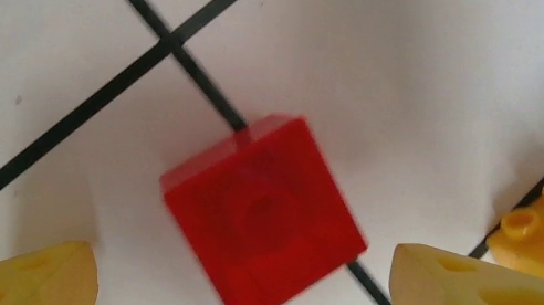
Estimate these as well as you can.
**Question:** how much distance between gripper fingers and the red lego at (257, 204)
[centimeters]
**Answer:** 1.5 cm.

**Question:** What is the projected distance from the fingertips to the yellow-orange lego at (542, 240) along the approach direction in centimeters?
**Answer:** 1.6 cm.

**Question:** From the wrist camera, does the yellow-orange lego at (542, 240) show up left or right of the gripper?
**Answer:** Right.

